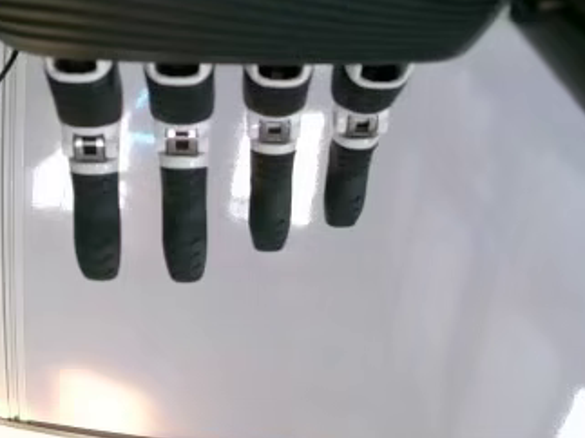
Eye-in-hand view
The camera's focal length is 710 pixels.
Between the surface at 22,91 and the surface at 540,348, which is nearer the lens?
Answer: the surface at 22,91
Tell me how far into the scene the surface at 410,192 sits, measured from the camera. Give it in cm.
Answer: around 58.8 centimetres
Depth estimate for the surface at 573,236, please. Give it in cm.
Answer: around 60.3 centimetres
